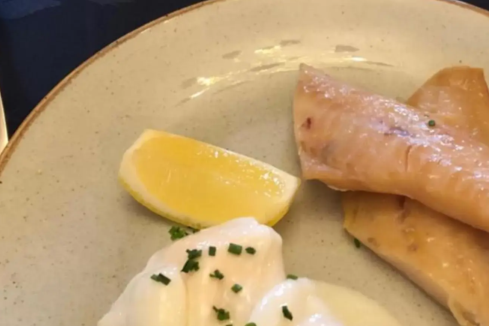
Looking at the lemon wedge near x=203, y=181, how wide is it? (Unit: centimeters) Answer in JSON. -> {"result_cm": 3.2}
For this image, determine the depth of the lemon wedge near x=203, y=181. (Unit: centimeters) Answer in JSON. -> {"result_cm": 43.4}
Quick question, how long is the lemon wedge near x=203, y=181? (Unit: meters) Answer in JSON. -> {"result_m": 0.067}
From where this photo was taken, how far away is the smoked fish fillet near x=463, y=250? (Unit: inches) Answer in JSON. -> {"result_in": 16.3}
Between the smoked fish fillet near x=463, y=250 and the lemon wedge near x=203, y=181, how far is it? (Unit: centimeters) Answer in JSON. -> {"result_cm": 10.5}
